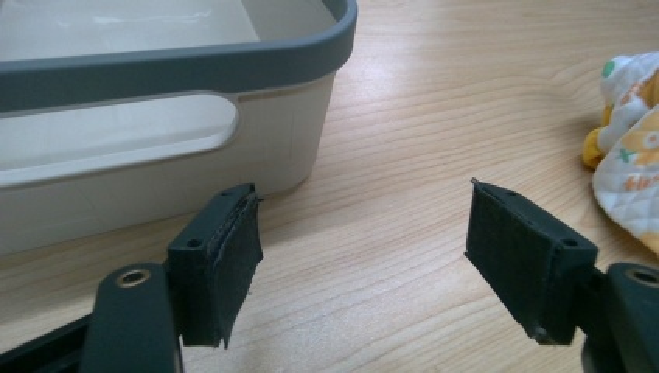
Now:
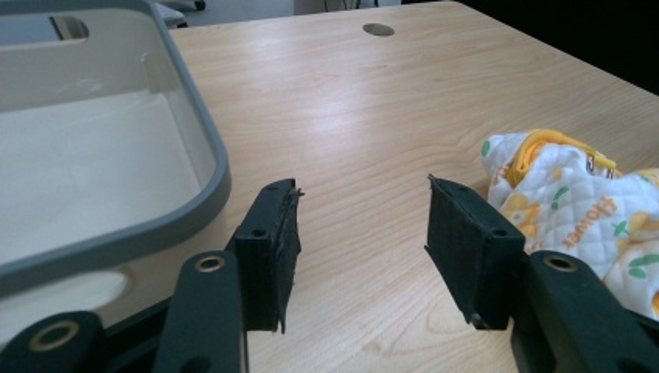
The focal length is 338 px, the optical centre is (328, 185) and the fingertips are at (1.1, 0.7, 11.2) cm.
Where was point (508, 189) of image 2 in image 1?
[643, 109]
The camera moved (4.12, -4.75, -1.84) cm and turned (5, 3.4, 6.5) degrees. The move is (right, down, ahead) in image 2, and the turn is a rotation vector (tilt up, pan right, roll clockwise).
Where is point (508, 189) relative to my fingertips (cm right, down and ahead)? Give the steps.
In image 1: (643, 109)
Lens distortion: small
Without the rotation = (643, 109) rotated by (-5, -3.4, -6.5) degrees = (594, 111)
Shift in x = 594 - 508 = 86 px
Pixels from centre = 594 - 328 = 266 px
Depth = (focal length · move right - pixels from centre · move ahead) / shift = (338 · 4.12 - 266 · (-1.84)) / 86 = (1392.56 - (-489.44)) / 86 = 1882 / 86 = 21.9 cm
Right of the camera = (x - centre x) · depth / focal length = (508 - 328) · 21.9 / 338 = 11.7 cm
Down from the camera = (y - centre y) · depth / focal length = (189 - 185) · 21.9 / 338 = 0.3 cm
From the fingertips = (right, down, depth) - fingertips = (11.7, 0.3, 21.9) - (1.1, 0.7, 11.2) = (10.6, -0.4, 10.7) cm
Would the fingertips close on that exact spot? no
